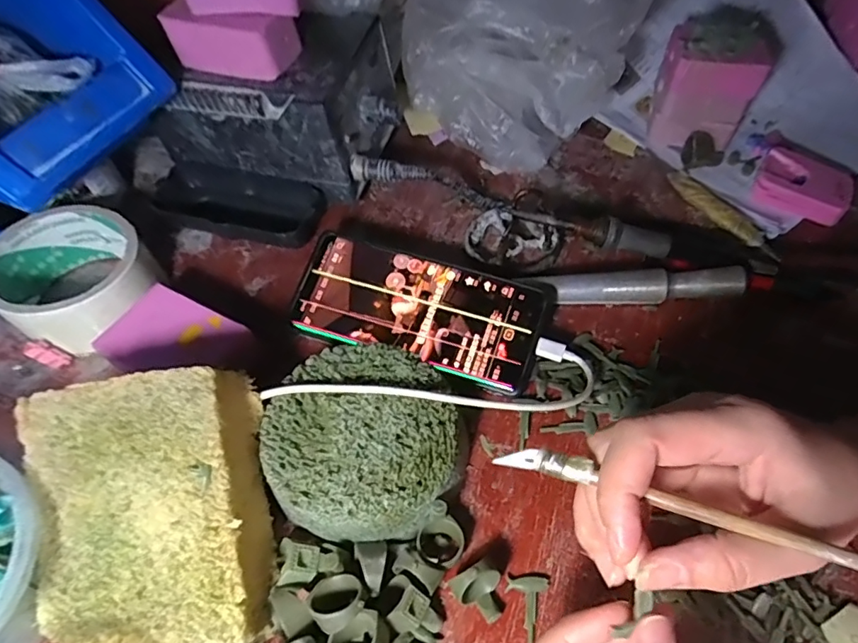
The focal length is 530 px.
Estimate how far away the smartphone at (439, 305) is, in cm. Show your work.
Opposite edges: (302, 277), (537, 348)
Physical span parallel to the image plane ~ 16.0 cm
Span in pixels = sqrt((537 - 302)**2 + (348 - 277)**2) = 245 px
Depth = focal length * physical span / span in pixels = 530 * 16.0 / 245 = 34.6 cm
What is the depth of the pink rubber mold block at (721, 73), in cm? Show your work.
Opposite edges: (728, 5), (682, 151)
Physical span parallel to the image plane ~ 12.3 cm
Span in pixels = sqrt((728 - 682)**2 + (151 - 5)**2) = 153 px
Depth = focal length * physical span / span in pixels = 530 * 12.3 / 153 = 42.6 cm
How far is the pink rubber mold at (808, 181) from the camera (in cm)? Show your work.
Opposite edges: (755, 172), (851, 203)
Physical span parallel to the image plane ~ 8.1 cm
Span in pixels = sqrt((851 - 755)**2 + (203 - 172)**2) = 101 px
Depth = focal length * physical span / span in pixels = 530 * 8.1 / 101 = 42.5 cm
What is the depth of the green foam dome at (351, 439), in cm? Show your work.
Opposite edges: (259, 443), (468, 443)
Physical span parallel to the image plane ~ 11.5 cm
Span in pixels = 468 - 259 = 209 px
Depth = focal length * physical span / span in pixels = 530 * 11.5 / 209 = 29.2 cm
